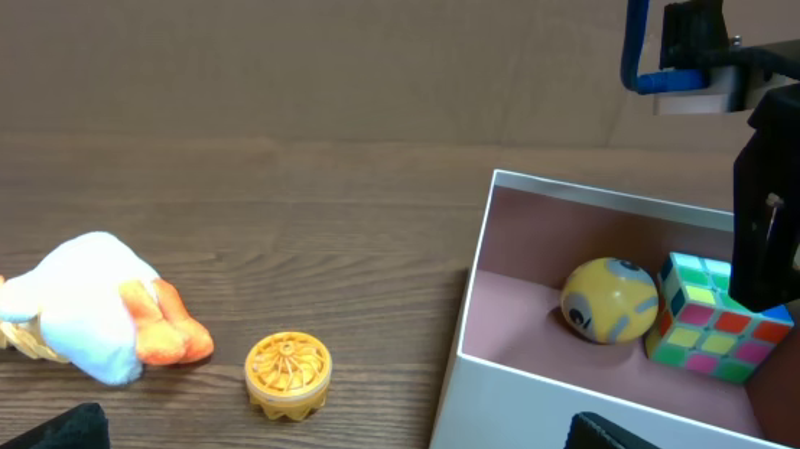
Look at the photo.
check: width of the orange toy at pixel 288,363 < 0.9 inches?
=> No.
